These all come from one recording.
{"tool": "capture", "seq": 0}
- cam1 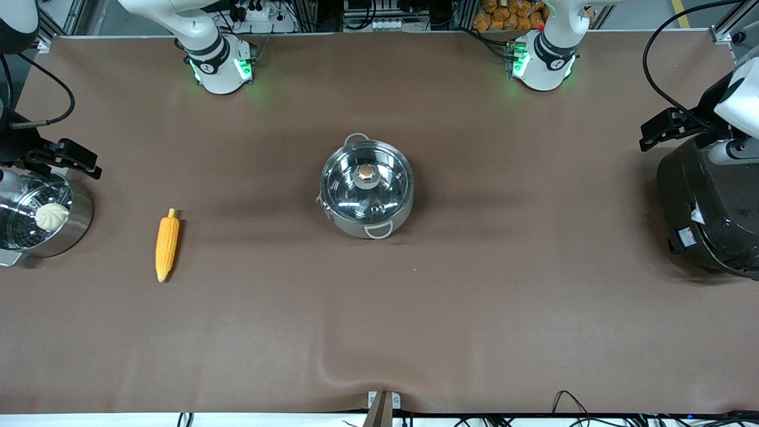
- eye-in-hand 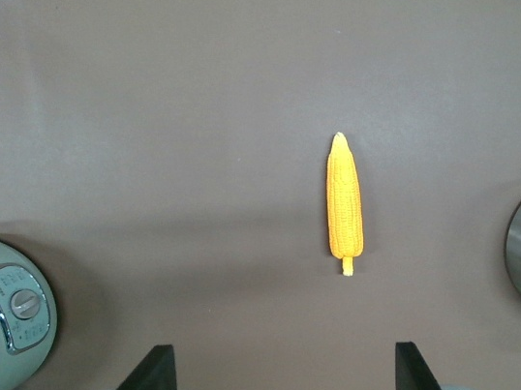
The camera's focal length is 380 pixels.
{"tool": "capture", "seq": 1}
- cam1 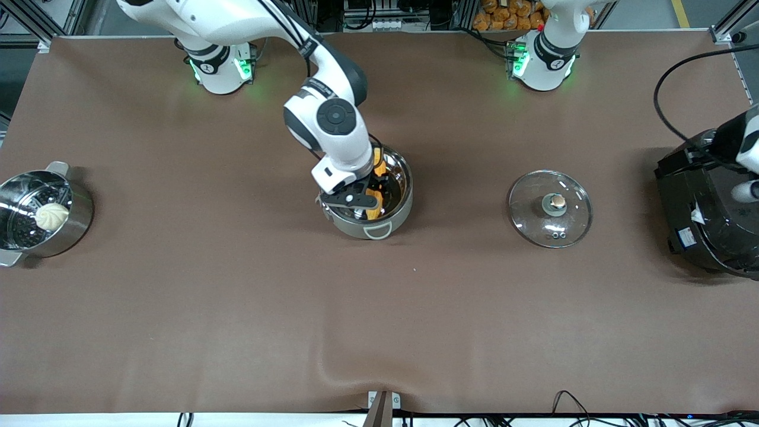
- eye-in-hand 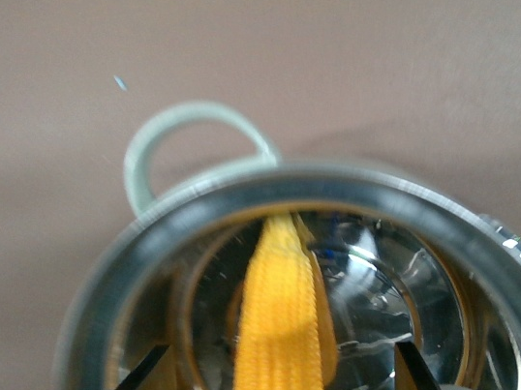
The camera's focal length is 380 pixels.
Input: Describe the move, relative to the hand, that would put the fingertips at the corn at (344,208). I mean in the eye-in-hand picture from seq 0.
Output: 61 mm right / 21 mm up / 369 mm forward.
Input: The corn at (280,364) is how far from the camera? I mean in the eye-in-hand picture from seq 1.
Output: 173 mm.
